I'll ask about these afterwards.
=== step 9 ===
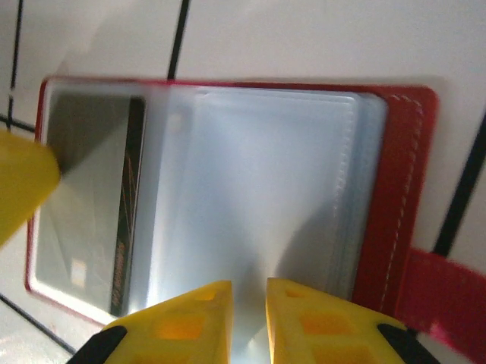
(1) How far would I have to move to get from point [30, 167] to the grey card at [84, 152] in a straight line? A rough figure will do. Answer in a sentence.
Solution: The segment joining point [30, 167] and the grey card at [84, 152] has a length of 19 mm.
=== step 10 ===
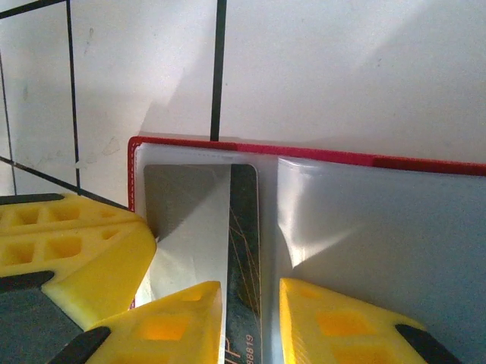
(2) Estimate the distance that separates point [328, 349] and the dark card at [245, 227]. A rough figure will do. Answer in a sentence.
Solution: From point [328, 349] to the dark card at [245, 227] it is 49 mm.
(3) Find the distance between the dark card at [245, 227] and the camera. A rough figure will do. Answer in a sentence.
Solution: The depth of the dark card at [245, 227] is 99 mm.
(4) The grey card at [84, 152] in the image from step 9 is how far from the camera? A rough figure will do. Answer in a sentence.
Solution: The z-distance from the camera to the grey card at [84, 152] in the image from step 9 is 123 mm.
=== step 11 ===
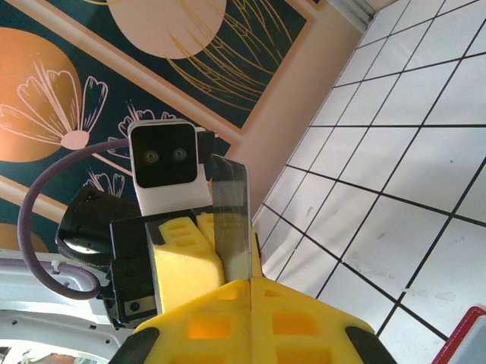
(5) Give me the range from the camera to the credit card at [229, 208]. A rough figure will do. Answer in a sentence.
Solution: The credit card at [229, 208] has a depth from the camera of 109 mm.
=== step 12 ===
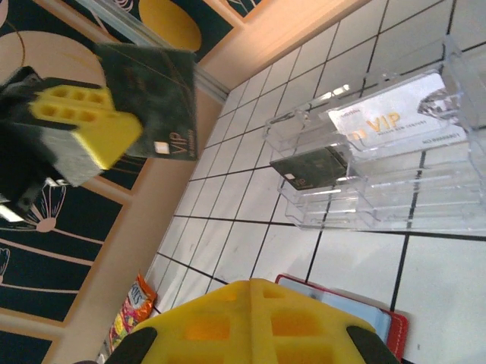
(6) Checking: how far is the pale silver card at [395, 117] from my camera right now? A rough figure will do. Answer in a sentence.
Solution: Relative to the camera, the pale silver card at [395, 117] sits at a depth of 233 mm.
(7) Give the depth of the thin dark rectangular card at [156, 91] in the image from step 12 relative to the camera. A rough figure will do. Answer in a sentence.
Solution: The camera is separated from the thin dark rectangular card at [156, 91] in the image from step 12 by 181 mm.
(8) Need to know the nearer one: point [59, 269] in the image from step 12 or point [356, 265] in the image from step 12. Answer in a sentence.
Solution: Out of point [59, 269] in the image from step 12 and point [356, 265] in the image from step 12, closest to the camera is point [356, 265] in the image from step 12.
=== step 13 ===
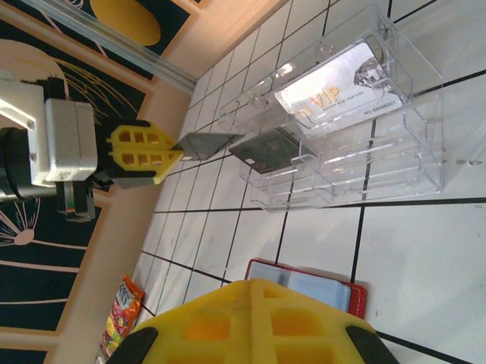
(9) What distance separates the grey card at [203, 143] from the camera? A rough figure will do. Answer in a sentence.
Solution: From the viewpoint of this photo, the grey card at [203, 143] is 273 mm away.
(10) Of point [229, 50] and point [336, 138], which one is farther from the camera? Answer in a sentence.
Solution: Out of point [336, 138] and point [229, 50], the one further from the camera is point [229, 50].
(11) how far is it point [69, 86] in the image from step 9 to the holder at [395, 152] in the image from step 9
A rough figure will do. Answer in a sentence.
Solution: In the real scene, point [69, 86] in the image from step 9 and the holder at [395, 152] in the image from step 9 are separated by 130 mm, point to point.
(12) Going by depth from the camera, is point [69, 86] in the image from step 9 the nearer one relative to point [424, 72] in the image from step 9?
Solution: no
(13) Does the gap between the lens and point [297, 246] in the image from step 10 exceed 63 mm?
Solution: yes
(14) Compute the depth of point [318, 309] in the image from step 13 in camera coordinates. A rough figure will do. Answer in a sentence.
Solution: As far as I can tell, point [318, 309] in the image from step 13 is 70 mm from the camera.
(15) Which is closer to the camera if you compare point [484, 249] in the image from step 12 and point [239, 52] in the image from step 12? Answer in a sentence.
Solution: In the comparison between point [484, 249] in the image from step 12 and point [239, 52] in the image from step 12, the closer to the camera is point [484, 249] in the image from step 12.
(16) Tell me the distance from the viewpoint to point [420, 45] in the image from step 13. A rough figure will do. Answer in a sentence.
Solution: Point [420, 45] in the image from step 13 sits 273 mm from the camera.
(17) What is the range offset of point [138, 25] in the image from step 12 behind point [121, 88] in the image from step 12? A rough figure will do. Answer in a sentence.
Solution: The camera's distance to point [138, 25] in the image from step 12 is greater than its distance to point [121, 88] in the image from step 12 by 623 mm.
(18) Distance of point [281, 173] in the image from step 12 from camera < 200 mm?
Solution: no
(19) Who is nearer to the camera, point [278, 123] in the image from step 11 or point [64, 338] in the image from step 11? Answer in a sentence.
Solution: Of point [278, 123] in the image from step 11 and point [64, 338] in the image from step 11, the shallower in depth is point [64, 338] in the image from step 11.
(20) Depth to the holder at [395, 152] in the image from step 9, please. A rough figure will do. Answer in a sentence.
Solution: The depth at the holder at [395, 152] in the image from step 9 is 81 mm.
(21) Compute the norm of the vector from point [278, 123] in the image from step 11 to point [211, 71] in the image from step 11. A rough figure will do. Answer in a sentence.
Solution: The distance from point [278, 123] in the image from step 11 to point [211, 71] in the image from step 11 is 196 mm.
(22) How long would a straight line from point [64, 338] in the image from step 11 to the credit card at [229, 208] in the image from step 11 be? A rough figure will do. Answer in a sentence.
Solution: From point [64, 338] in the image from step 11 to the credit card at [229, 208] in the image from step 11 it is 359 mm.
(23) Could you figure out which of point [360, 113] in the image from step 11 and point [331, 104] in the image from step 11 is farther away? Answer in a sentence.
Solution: In terms of distance to the camera, between point [360, 113] in the image from step 11 and point [331, 104] in the image from step 11 the larger belongs to point [331, 104] in the image from step 11.
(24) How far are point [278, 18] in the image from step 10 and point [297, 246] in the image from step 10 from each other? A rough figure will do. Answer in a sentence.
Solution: The actual distance between point [278, 18] in the image from step 10 and point [297, 246] in the image from step 10 is close to 67 mm.
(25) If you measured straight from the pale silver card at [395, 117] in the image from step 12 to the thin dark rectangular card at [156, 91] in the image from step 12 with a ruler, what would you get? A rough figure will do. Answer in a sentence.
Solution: As the crow flies, the pale silver card at [395, 117] in the image from step 12 to the thin dark rectangular card at [156, 91] in the image from step 12 is 179 mm.
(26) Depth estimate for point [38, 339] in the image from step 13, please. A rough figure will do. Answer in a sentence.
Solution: Point [38, 339] in the image from step 13 appears at a camera distance of 678 mm.
